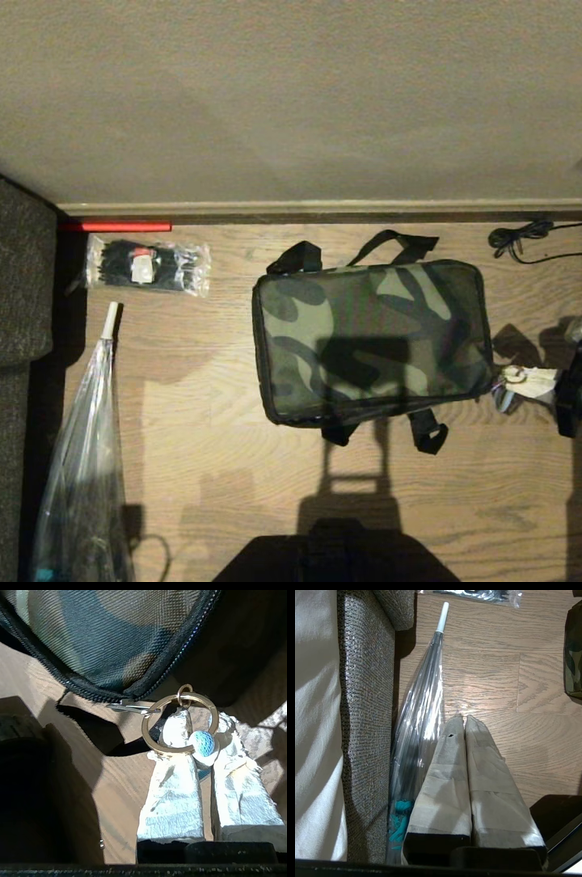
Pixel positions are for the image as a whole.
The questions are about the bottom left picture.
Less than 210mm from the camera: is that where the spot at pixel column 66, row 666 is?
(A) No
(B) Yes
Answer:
(B)
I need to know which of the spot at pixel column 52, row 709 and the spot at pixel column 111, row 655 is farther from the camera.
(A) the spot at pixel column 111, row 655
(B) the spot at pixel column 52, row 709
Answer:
(B)
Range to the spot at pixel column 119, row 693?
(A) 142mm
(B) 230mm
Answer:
(A)
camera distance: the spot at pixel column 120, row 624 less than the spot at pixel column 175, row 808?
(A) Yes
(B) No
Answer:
(B)
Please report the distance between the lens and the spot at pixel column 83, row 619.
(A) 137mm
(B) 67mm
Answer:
(A)
